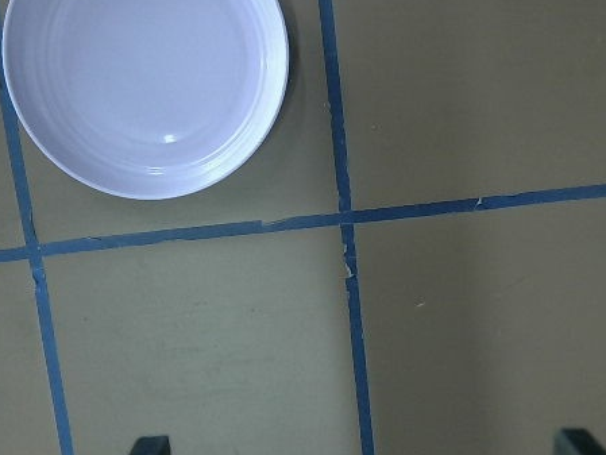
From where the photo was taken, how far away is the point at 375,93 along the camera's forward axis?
0.467 metres

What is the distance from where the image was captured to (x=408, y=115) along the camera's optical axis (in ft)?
1.538

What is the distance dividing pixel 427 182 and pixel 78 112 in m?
0.266

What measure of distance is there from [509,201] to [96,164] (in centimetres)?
31.1

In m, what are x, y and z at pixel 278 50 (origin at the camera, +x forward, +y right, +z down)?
(0.443, -0.017, -0.126)

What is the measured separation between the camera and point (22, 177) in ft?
1.574

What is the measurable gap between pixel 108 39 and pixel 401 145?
0.230 metres

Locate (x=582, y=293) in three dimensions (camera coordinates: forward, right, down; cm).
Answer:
(48.6, 21.8, 5.2)

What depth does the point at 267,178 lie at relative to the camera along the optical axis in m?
0.477

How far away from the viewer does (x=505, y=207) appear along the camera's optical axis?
47.7 cm

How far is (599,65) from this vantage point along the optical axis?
0.461m

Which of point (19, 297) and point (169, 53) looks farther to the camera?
point (19, 297)

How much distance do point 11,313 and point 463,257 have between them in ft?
1.170

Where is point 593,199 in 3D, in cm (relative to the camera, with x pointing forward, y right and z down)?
(47.5, 22.1, -2.2)

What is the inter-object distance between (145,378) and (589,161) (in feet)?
1.260

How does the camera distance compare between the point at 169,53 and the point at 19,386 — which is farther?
the point at 19,386

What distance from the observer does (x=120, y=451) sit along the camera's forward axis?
0.512 metres

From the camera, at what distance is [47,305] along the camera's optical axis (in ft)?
1.621

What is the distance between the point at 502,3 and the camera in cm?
45.5

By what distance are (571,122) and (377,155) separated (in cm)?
14.8
